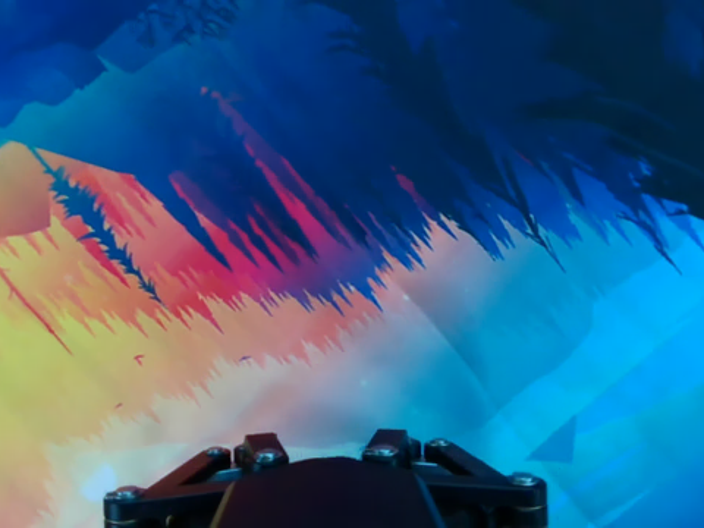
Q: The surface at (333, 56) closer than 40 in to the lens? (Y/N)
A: Y.
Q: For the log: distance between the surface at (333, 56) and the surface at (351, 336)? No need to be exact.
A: Approx. 6 in.
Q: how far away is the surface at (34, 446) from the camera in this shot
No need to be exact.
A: Approx. 14 in.
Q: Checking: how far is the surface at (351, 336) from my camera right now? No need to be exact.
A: Approx. 15 in.
